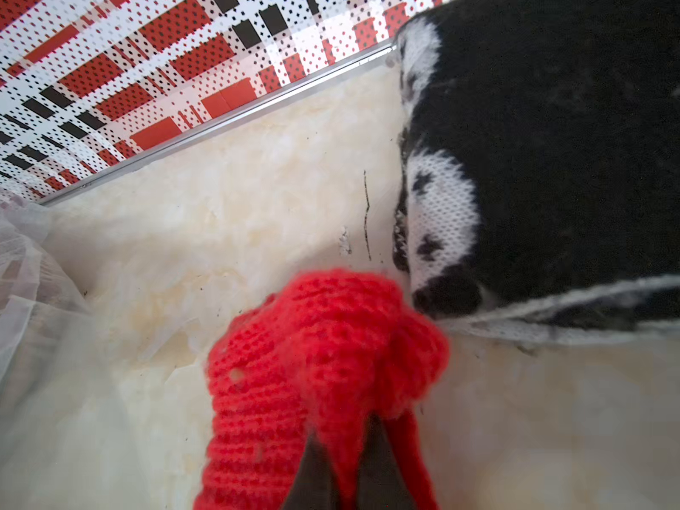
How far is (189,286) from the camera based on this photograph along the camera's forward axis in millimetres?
231

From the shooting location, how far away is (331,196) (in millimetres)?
216

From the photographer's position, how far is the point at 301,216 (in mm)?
219

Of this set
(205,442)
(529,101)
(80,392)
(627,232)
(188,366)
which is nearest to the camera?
(627,232)

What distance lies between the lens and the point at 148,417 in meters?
0.197

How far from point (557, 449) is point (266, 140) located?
11.51 inches

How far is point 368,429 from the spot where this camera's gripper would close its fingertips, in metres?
0.024

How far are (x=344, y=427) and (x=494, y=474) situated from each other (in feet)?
0.333

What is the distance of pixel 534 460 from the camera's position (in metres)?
0.122

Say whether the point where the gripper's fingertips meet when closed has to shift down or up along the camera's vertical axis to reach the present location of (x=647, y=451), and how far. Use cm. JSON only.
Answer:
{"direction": "down", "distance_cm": 2.2}

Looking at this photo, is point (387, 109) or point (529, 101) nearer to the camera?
point (529, 101)

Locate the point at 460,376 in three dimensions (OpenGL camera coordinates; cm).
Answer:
(6.0, -5.7, -14.3)

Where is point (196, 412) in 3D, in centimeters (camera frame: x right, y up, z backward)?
(-9.3, -9.5, -18.6)

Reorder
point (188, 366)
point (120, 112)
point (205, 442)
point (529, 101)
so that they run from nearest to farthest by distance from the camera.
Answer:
point (529, 101)
point (205, 442)
point (188, 366)
point (120, 112)

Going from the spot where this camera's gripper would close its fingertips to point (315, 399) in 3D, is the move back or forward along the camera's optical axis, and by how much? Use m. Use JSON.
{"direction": "back", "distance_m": 0.022}

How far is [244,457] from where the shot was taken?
0.101 metres

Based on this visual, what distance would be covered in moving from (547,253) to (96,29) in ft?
1.302

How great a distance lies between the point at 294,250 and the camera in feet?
0.683

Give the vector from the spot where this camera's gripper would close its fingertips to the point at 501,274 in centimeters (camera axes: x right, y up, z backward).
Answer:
(6.1, 4.3, -1.3)

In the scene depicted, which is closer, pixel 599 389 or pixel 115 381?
pixel 599 389

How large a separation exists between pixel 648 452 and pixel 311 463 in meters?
0.137

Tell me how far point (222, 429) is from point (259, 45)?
1.051ft

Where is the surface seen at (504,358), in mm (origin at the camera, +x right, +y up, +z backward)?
(80, -47, -139)

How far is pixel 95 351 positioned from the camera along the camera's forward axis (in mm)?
241

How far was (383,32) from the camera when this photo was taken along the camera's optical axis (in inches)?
11.15

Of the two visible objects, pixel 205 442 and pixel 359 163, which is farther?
pixel 359 163

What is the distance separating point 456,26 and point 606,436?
7.50 inches
